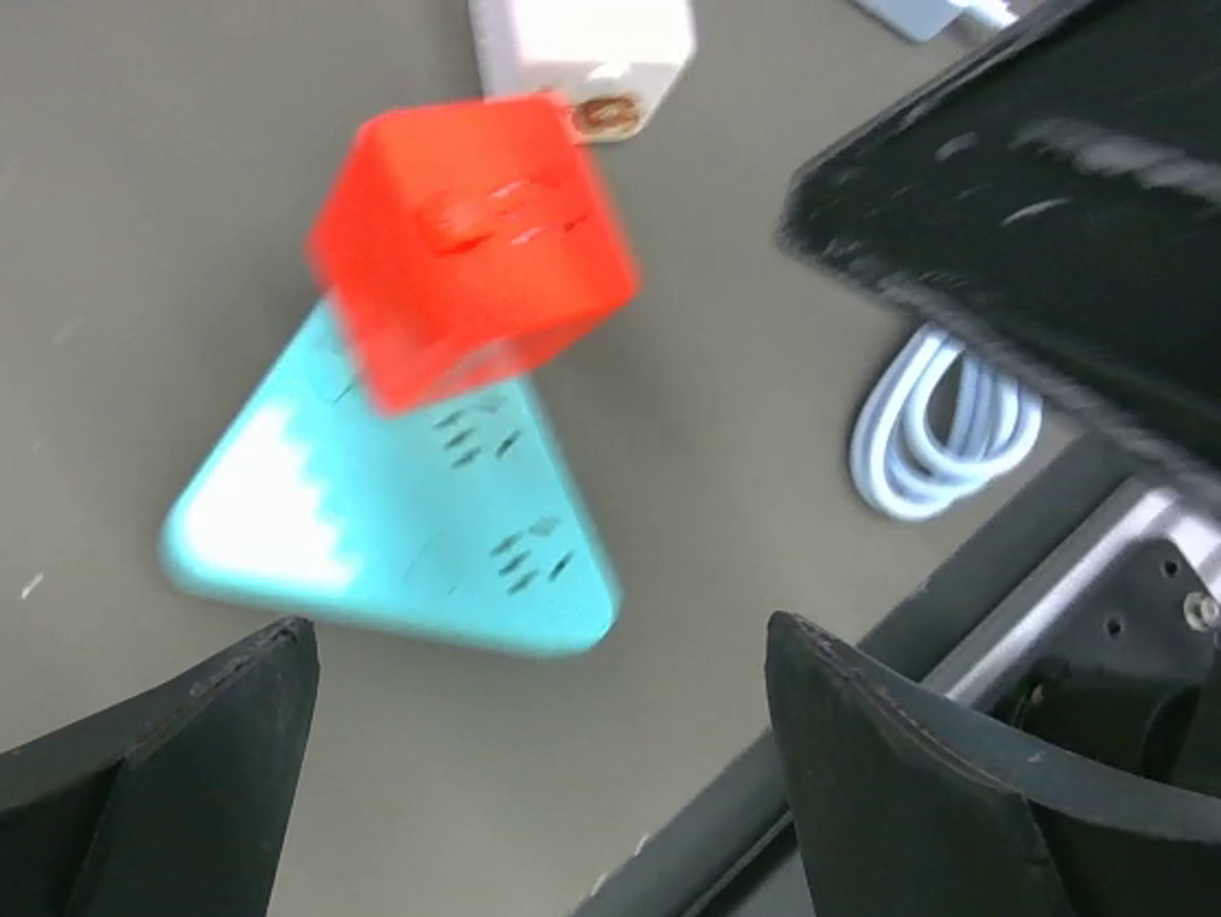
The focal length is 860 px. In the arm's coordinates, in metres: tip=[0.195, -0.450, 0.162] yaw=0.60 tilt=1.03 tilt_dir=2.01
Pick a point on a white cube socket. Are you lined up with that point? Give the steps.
White cube socket: pixel (611, 55)
Going straight down, the gripper lands at: (447, 640)
Gap right in the picture ≈ 0.045 m
Gap up in the picture ≈ 0.177 m
Picture right, in the arm's axes = (cos(yaw), sin(yaw)) = (cos(0.60), sin(0.60)) = (0.825, 0.565)
Picture up, in the arm's axes = (-sin(yaw), cos(yaw)) = (-0.565, 0.825)
Move = gap right · picture right + gap up · picture up = 0.045 · (0.825, 0.565) + 0.177 · (-0.565, 0.825) = (-0.063, 0.171) m
Target = tip + move = (0.195, -0.450) + (-0.063, 0.171) = (0.132, -0.279) m
Distance to move = √((-0.063)² + 0.171²) = 0.182 m
Lined up (within 0.02 m)? 0.182 ≥ 0.02, so no
